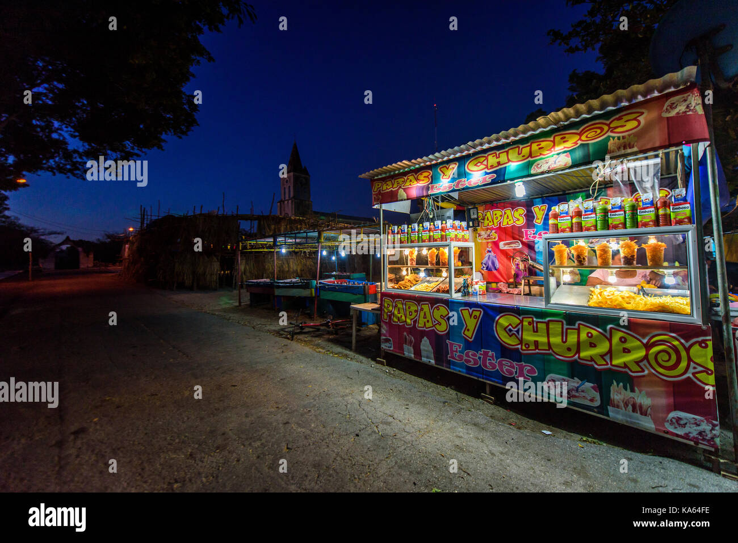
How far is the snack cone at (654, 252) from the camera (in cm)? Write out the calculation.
Edge pixels: (655, 242), (655, 266)
Physical size ≈ 29.6 cm
Apparent size = 266 - 242 = 24 px
Focal length ≈ 300 px
Depth = focal length × physical size / apparent size = 300 × 29.6 / 24 = 370.0 cm
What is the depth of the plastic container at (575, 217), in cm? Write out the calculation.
Edge pixels: (576, 203), (576, 232)
Physical size ≈ 37.3 cm
Apparent size = 232 - 203 = 29 px
Depth = focal length × physical size / apparent size = 300 × 37.3 / 29 = 385.9 cm
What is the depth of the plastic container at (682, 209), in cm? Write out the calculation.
Edge pixels: (678, 188), (682, 225)
Physical size ≈ 38.9 cm
Apparent size = √((682 - 678)² + (225 - 188)²) = 37 px
Depth = focal length × physical size / apparent size = 300 × 38.9 / 37 = 315.4 cm
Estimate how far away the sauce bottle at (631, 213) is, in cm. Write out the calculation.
Edge pixels: (629, 197), (632, 228)
Physical size ≈ 35.7 cm
Apparent size = √((632 - 629)² + (228 - 197)²) = 31 px
Depth = focal length × physical size / apparent size = 300 × 35.7 / 31 = 345.5 cm
